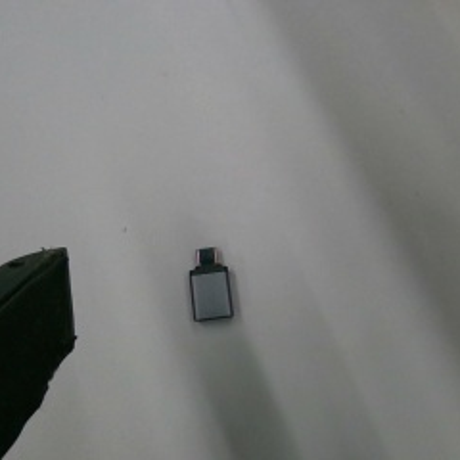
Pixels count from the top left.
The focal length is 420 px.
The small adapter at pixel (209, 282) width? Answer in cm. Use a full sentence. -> The breadth of the small adapter at pixel (209, 282) is about 1.4 cm.
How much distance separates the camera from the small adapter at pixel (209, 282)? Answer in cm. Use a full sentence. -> The distance from the camera to the small adapter at pixel (209, 282) is 15.2 cm.
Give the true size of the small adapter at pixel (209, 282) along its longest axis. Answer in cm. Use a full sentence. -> At its longest, the small adapter at pixel (209, 282) measures roughly 2.6 cm.
